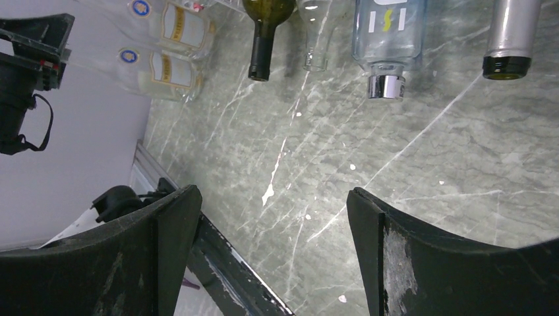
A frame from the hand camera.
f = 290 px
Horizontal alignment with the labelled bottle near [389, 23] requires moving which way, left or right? Right.
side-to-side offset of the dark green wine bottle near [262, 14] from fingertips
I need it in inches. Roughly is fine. 1 in to the left.
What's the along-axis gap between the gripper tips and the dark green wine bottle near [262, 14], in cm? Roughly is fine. Roughly 30 cm.
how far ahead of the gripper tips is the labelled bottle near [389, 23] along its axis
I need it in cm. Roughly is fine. Roughly 16 cm.
